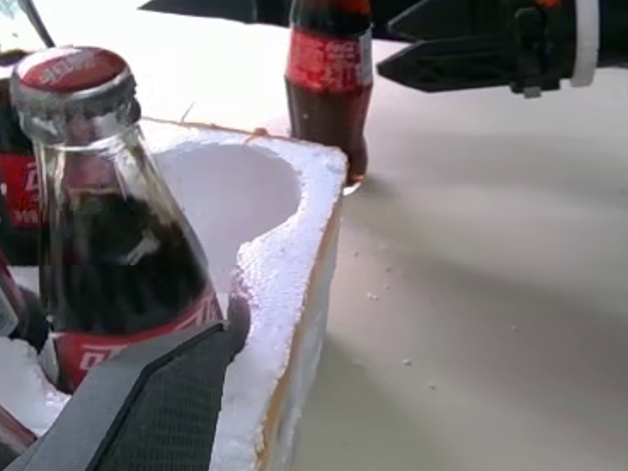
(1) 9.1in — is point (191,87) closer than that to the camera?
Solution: no
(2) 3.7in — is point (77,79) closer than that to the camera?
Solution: no
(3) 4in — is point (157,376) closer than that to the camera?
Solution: yes
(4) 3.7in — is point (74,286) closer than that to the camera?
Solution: no
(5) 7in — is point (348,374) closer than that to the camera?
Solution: no
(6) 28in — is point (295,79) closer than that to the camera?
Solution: yes
